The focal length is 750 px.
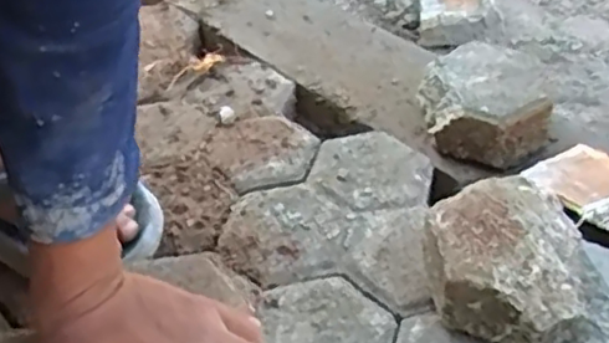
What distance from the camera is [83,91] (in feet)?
1.18

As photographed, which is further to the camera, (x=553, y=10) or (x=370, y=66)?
(x=553, y=10)

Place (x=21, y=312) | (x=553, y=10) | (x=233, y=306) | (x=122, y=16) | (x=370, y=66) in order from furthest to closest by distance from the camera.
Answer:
(x=553, y=10) > (x=370, y=66) > (x=21, y=312) > (x=233, y=306) > (x=122, y=16)

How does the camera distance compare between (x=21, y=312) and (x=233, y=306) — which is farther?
(x=21, y=312)

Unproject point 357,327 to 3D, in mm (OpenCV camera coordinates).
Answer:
(34, 103, 519)

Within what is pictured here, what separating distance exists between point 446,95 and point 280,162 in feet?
0.50

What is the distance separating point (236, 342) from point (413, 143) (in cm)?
31.7

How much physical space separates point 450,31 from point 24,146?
1051mm

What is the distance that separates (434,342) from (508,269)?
7.3cm

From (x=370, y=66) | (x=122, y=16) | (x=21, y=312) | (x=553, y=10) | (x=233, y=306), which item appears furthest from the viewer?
(x=553, y=10)

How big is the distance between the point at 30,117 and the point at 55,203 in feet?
0.16

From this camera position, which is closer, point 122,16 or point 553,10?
point 122,16

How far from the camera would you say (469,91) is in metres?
0.63

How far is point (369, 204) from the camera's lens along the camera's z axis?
24.12 inches

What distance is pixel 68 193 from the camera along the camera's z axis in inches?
14.95

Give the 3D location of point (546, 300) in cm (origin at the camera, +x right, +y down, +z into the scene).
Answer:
(14.5, 7.6, 47.6)

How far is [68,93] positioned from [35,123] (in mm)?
23

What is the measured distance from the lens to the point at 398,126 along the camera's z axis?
0.70 meters

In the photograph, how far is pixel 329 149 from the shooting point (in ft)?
2.17

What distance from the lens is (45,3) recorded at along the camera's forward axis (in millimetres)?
333

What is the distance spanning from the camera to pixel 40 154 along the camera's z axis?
14.45 inches

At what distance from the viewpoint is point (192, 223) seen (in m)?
0.60

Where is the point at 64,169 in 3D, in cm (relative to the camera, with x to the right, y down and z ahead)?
(-12.1, -0.1, 37.3)
